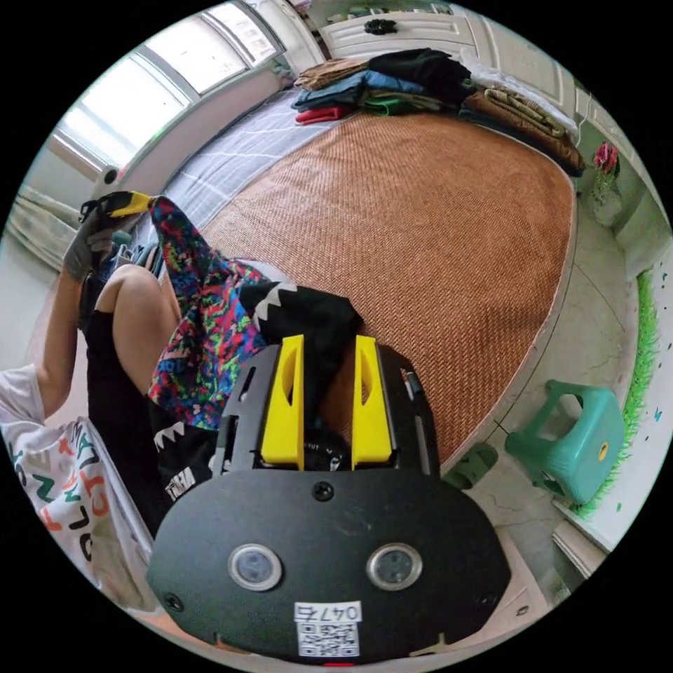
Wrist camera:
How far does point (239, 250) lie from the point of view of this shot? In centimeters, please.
39.5
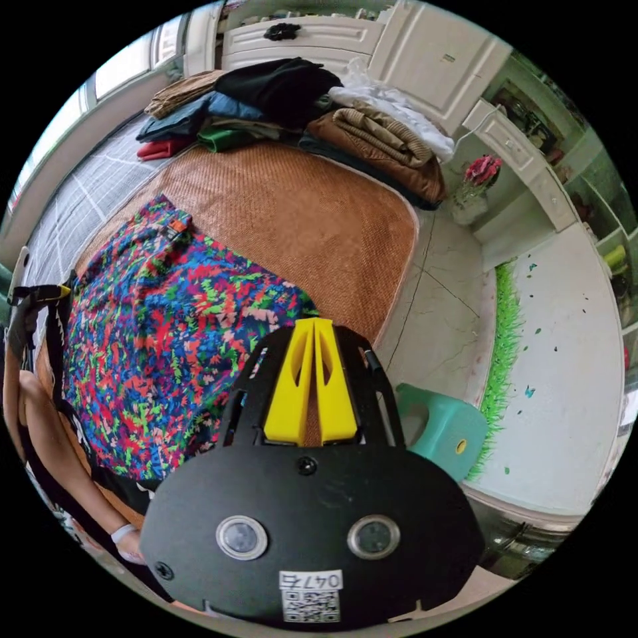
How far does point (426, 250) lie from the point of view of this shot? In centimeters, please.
128.5
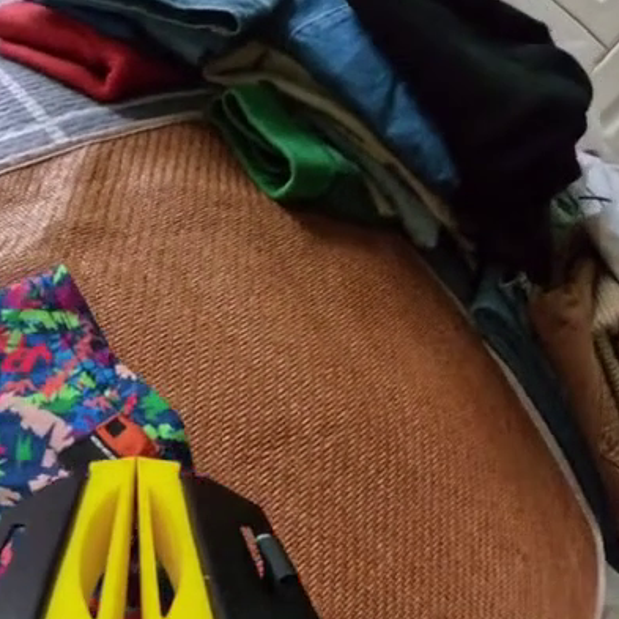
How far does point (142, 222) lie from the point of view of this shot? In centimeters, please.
38.9
